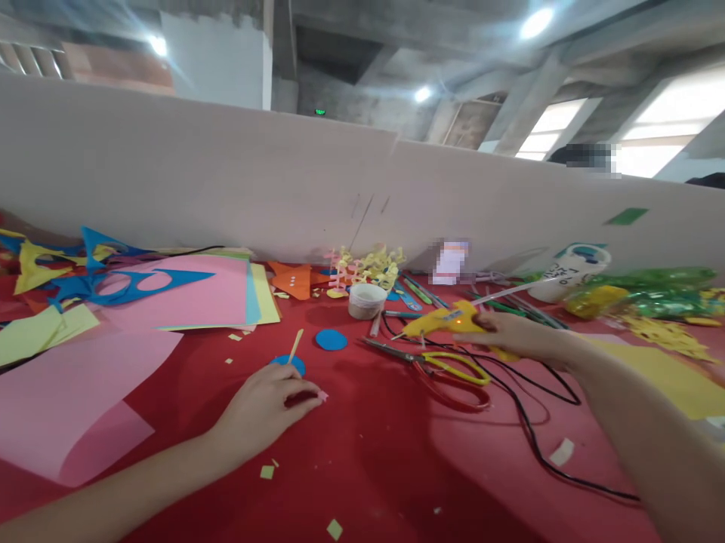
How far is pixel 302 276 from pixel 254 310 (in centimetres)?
16.3

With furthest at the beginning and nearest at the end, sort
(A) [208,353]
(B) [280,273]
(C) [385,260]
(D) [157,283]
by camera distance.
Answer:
1. (C) [385,260]
2. (B) [280,273]
3. (D) [157,283]
4. (A) [208,353]

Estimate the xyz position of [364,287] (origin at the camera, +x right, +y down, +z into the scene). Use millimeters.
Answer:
(2, 42, 476)

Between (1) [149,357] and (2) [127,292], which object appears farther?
(2) [127,292]

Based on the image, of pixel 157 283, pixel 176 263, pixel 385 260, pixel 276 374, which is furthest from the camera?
pixel 385 260

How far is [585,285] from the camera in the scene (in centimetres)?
70.4

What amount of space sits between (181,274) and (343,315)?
330 millimetres

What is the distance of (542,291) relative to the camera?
73.6 centimetres

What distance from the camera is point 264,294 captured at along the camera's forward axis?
0.463 meters

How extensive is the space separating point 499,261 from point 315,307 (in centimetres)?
60.9

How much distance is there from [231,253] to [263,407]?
43.4cm

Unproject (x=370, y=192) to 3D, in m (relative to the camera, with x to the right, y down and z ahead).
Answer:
(0.013, -0.216, 0.496)

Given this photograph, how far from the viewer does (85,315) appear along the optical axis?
0.280 meters

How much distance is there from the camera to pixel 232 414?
0.698 feet

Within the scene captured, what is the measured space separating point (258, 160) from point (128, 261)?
0.389 meters

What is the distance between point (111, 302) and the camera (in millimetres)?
324

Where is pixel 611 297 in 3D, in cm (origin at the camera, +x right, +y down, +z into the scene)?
(58.9, 8.3, 67.7)

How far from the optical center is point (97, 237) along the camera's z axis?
0.369 metres

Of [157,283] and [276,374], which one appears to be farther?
[157,283]

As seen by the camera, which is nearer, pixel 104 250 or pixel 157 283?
pixel 157 283

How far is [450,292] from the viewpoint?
689 millimetres

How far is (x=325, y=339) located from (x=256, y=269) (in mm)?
270

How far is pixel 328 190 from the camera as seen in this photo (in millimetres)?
473
